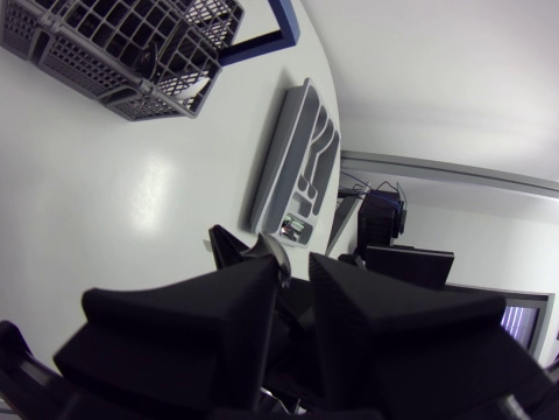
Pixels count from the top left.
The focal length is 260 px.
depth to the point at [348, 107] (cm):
102.9
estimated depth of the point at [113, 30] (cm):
12.8
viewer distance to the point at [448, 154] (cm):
110.6
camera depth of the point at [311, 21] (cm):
62.3
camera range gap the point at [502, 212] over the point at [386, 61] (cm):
90.9
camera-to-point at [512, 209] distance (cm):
145.5
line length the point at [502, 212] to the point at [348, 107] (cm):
171.2
